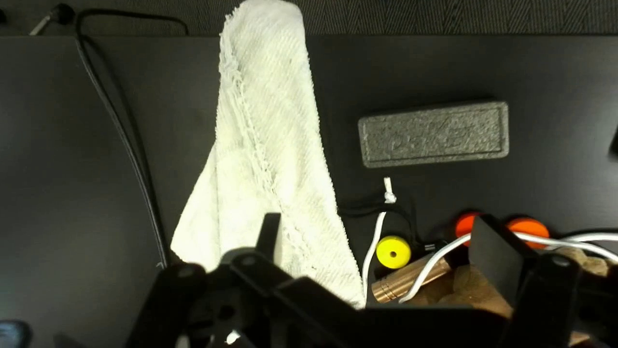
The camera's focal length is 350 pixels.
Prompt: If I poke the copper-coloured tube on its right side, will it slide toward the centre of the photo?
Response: yes

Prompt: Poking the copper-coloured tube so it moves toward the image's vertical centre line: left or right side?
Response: right

